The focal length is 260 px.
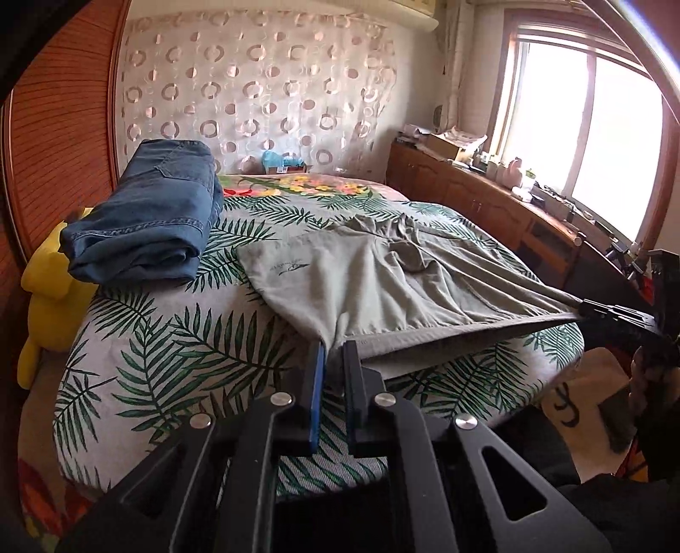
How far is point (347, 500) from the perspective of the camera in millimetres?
126

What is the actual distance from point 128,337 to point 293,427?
0.216 m

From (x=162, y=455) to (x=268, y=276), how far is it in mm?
235

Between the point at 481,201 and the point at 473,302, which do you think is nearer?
the point at 473,302

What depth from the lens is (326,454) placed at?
14.9 cm

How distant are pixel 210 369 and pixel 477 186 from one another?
69.12 inches

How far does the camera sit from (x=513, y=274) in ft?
1.089

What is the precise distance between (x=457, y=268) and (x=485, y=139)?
198.9 cm

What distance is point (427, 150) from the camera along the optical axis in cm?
181.4

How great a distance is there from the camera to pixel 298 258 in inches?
11.93

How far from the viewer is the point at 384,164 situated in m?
2.238

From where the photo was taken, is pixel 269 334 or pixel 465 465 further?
pixel 269 334

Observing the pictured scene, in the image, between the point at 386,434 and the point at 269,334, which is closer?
the point at 386,434

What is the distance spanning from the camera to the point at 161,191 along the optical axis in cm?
23.8

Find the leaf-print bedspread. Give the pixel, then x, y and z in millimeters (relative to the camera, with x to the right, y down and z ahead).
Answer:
(170, 362), at (-135, 63, 181)

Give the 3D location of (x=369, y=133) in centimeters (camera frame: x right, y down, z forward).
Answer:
(31.8, -133.2, 200.5)

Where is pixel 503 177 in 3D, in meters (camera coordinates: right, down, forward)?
(1.193, -0.765, 1.449)

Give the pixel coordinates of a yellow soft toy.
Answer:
[51, 289]

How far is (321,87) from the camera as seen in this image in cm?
165.8
